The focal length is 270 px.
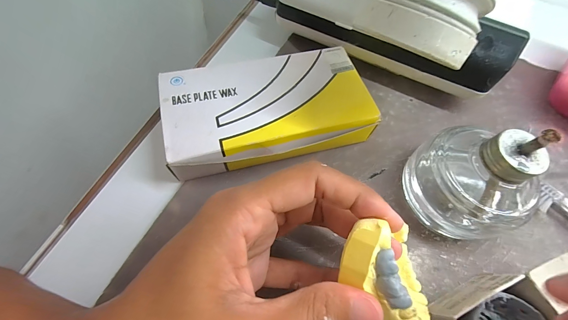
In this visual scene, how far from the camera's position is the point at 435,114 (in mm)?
240

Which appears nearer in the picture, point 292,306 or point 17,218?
point 292,306

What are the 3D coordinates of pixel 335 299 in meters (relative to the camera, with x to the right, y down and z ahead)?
(0.021, 0.056, 0.106)

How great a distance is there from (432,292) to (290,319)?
12.4 cm

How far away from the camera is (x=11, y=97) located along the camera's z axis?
25.0 cm

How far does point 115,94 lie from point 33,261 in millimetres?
317

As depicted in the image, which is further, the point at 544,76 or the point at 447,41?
the point at 544,76

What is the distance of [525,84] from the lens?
263 mm

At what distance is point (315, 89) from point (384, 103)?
7.8 cm

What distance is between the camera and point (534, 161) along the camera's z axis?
0.143m

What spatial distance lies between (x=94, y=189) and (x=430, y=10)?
22.9 centimetres

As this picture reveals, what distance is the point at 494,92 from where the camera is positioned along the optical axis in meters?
0.257

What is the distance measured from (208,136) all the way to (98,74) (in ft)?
0.981

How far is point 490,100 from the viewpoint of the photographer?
254 millimetres

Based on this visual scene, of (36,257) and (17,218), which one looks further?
(17,218)

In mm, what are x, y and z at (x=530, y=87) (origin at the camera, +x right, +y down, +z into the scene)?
(242, -71, 261)

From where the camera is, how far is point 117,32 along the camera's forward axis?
36.2 centimetres

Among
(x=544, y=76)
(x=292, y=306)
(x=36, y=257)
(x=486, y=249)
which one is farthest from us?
(x=544, y=76)

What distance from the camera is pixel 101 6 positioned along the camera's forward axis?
318 mm

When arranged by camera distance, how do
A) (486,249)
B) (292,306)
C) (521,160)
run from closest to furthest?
(292,306) < (521,160) < (486,249)

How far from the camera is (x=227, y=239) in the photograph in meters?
0.105

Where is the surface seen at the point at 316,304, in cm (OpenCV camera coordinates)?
(1.3, 5.7, 10.4)

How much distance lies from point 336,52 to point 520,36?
0.428ft
